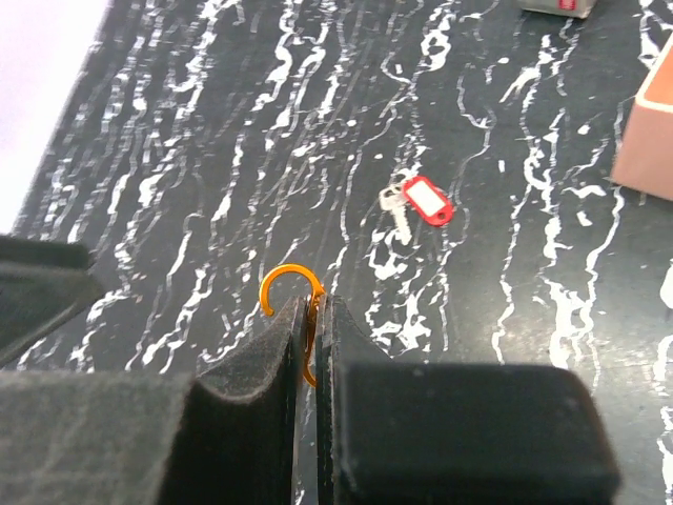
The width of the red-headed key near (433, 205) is 2.2 centimetres.
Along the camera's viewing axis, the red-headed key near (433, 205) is 32.2 centimetres out.
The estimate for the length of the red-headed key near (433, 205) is 4.7 centimetres.
